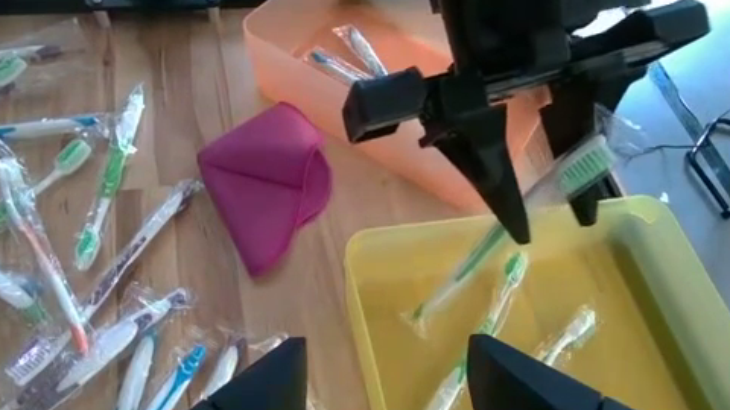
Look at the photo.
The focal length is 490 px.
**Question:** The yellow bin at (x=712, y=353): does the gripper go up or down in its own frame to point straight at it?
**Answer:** down

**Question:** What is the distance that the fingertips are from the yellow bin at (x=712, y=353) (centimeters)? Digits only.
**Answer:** 34.2

